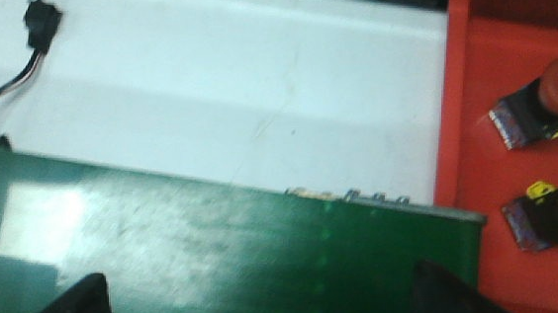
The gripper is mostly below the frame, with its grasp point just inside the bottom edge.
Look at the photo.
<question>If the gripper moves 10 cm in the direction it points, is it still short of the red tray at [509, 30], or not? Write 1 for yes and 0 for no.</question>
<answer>1</answer>
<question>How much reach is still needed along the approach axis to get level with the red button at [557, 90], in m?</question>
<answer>About 0.184 m.</answer>
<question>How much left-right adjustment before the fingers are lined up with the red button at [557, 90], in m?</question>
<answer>Right 0.169 m.</answer>
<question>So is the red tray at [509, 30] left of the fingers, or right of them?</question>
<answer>Right.</answer>
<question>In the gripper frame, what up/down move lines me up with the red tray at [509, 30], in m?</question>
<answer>Up 0.042 m.</answer>
